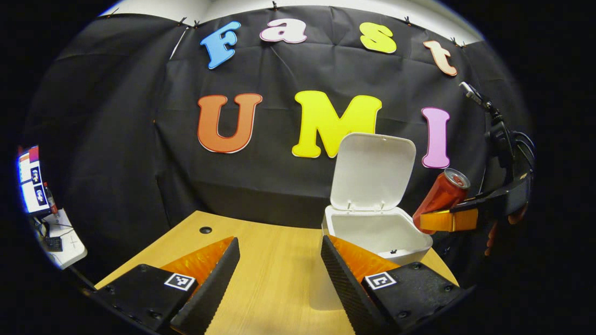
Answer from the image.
Relative to the camera, pixel (x=320, y=216) sits at a depth of 74.0 centimetres.
Relative to the camera, pixel (x=390, y=155) sits at a depth of 30.8 centimetres.
Relative to the camera, pixel (x=430, y=143) sits at a depth of 54.5 centimetres.
Relative to the camera, pixel (x=313, y=107) sits at a depth of 63.2 centimetres.
